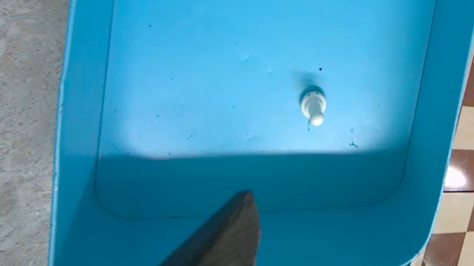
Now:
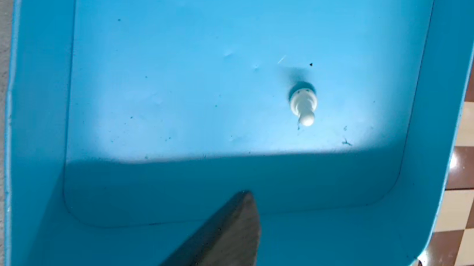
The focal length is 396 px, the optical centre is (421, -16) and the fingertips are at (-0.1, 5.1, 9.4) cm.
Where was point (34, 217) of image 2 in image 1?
[72, 206]
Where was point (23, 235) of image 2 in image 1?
[64, 222]
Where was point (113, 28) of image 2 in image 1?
[144, 34]
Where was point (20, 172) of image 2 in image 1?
[65, 162]
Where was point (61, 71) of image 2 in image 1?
[98, 72]
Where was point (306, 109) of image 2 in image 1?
[315, 111]
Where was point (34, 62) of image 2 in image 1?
[80, 63]
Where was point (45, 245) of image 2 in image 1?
[80, 233]
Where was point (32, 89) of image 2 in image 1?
[77, 87]
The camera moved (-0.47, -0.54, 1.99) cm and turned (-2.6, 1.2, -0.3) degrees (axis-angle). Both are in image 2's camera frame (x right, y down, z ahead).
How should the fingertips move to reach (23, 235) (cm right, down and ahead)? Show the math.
Match in image 1: (64, 222)
Lens distortion: small
Without the rotation = (64, 222) rotated by (2.6, -1.2, 0.3) degrees = (57, 201)
Parallax in x = 57 - 23 = 34 px
Pixels from centre = 57 - 421 = -364 px
Depth = (focal length * move right - pixels from centre * move ahead) / parallax = (396 * (-0.47) - (-364) * 1.99) / 34 = (-186.12 - (-724.36)) / 34 = 538.24 / 34 = 15.8 cm
Right of the camera ~ -16.0 cm
Down from the camera ~ 9.4 cm
Offset = (right, down, depth) - fingertips = (-16.0, 9.4, 15.8) - (-0.1, 5.1, 9.4) = (-15.9, 4.3, 6.4) cm
Between the fingers? no
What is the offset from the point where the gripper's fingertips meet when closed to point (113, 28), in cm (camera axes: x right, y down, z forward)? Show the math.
Match in image 1: (144, 34)
Lens distortion: small
Without the rotation = (144, 34) rotated by (2.6, -1.2, 0.3) degrees = (133, 15)
Parallax in x = 133 - 113 = 20 px
Pixels from centre = 133 - 421 = -288 px
Depth = (focal length * move right - pixels from centre * move ahead) / parallax = (396 * (-0.47) - (-288) * 1.99) / 20 = (-186.12 - (-573.12)) / 20 = 387 / 20 = 19.4 cm
Right of the camera ~ -15.1 cm
Down from the camera ~ 2.0 cm
Offset = (right, down, depth) - fingertips = (-15.1, 2.0, 19.4) - (-0.1, 5.1, 9.4) = (-15.0, -3.1, 10.0) cm
Between the fingers? no
